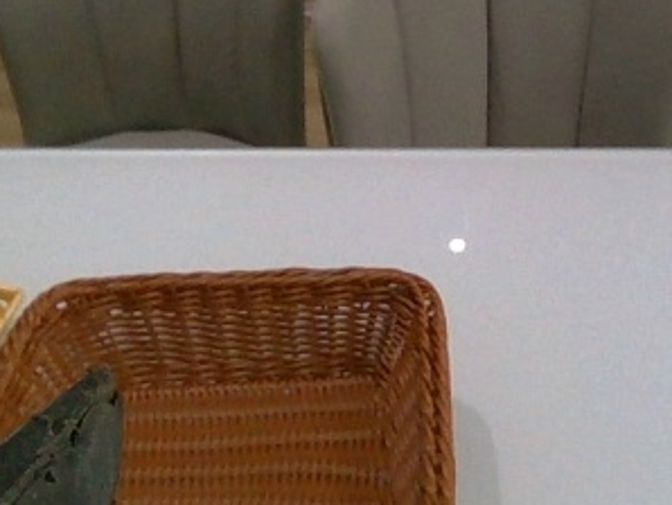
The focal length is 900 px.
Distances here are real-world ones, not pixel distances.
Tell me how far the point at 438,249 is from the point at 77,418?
624mm

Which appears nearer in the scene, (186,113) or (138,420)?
(138,420)

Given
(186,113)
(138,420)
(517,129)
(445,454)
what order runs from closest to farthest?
(445,454), (138,420), (517,129), (186,113)

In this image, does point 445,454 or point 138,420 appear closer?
point 445,454

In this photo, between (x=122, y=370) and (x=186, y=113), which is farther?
(x=186, y=113)

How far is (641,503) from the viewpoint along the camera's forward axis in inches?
19.46

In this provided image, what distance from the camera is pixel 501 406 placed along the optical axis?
55.7cm

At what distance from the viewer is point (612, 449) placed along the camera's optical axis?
1.725ft

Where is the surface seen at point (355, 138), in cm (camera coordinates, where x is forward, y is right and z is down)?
(102.8, 2.3, -13.1)

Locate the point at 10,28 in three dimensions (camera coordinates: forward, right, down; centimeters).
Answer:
(124.7, -44.1, -30.7)

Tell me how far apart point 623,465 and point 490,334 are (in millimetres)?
134

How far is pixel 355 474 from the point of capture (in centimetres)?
50.6

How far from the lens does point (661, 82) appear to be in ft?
3.218

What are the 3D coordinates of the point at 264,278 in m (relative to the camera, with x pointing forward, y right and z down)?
(0.557, -0.042, 0.015)

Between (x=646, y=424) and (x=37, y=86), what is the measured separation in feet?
3.412

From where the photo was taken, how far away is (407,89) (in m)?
1.080

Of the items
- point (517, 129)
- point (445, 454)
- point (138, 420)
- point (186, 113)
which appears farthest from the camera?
point (186, 113)

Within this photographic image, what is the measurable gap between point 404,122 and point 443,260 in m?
0.431

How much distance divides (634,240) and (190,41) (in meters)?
0.760

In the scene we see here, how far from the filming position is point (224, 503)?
1.628 ft

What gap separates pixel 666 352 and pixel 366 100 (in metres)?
0.521

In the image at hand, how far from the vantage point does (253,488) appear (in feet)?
1.648

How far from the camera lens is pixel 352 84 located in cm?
99.4
